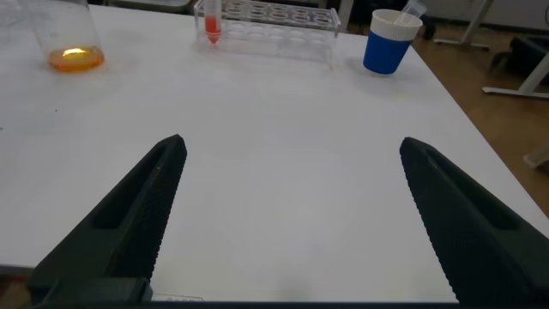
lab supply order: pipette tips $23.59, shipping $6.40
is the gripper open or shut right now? it's open, with a wide gap between the two fingers.
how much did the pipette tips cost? the pipette tips cost $23.59.
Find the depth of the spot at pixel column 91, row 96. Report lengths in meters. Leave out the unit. 0.371
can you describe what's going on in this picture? a dark gripper is reaching over a white table that's mostly empty in the middle. toward the back there's a clear container with some orange liquid, a clear rack holding a tube with something red in it, and a blue and white cup. behind the table you can see a brownish floor and some light-colored furniture legs.
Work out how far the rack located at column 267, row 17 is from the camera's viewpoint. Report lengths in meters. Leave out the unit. 0.475
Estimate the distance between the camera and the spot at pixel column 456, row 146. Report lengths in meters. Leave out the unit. 0.369
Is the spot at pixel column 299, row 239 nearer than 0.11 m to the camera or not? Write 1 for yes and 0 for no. 0
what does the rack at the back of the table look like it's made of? it looks like clear plastic.
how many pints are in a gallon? there are 8 pints in a gallon.
